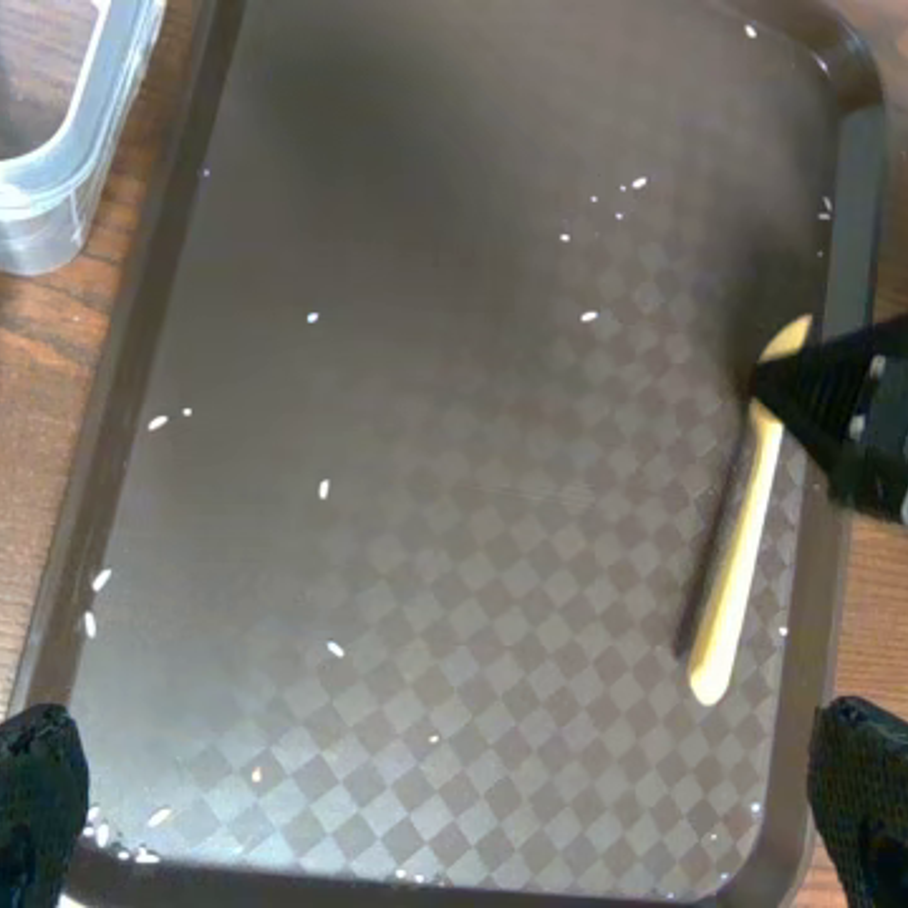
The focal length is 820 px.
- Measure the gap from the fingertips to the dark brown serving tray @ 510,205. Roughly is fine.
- 0.27m
